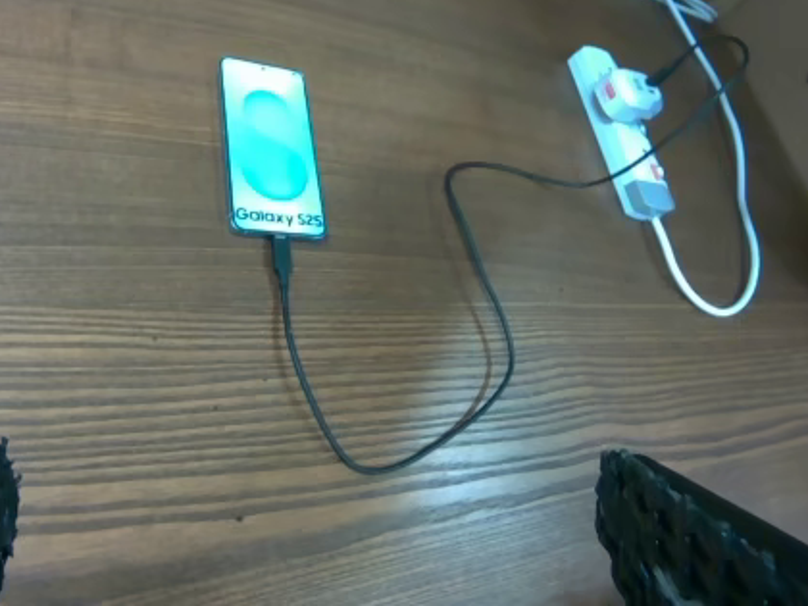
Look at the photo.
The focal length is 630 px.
Query: Suppose you drive the end effector forward by 0.7m. Would you still come up short of the phone seen at 276,208?
Result: nope
Query: The phone seen at 276,208 - right of the hand or not?
Result: nope
